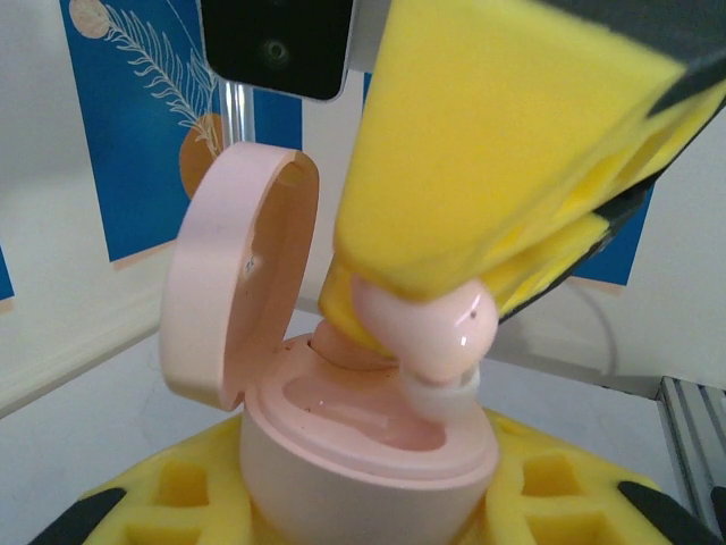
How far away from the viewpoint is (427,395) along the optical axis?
61 millimetres

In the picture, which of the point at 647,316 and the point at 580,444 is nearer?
the point at 580,444

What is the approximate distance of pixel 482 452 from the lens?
6.1 centimetres

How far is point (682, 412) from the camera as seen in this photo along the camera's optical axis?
0.564 m

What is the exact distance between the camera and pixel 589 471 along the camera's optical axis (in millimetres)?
64

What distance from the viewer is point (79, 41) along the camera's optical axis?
1.746 feet

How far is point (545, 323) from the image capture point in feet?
2.243

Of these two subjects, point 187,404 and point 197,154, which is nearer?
point 187,404

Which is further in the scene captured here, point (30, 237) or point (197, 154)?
point (197, 154)

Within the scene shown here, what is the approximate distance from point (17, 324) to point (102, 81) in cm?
31.8

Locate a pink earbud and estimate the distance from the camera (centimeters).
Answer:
(437, 329), 5.3 centimeters

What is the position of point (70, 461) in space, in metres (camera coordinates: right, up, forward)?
(-0.302, -0.197, 0.454)

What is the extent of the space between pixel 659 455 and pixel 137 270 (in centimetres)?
72.5

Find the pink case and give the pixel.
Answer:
(363, 449)

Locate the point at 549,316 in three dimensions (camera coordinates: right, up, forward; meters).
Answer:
(0.283, -0.070, 0.678)

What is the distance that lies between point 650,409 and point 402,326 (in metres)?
0.650

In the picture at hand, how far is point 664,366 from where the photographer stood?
0.632m

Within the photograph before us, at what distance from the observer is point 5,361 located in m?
0.521

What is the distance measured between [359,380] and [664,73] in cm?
5.2
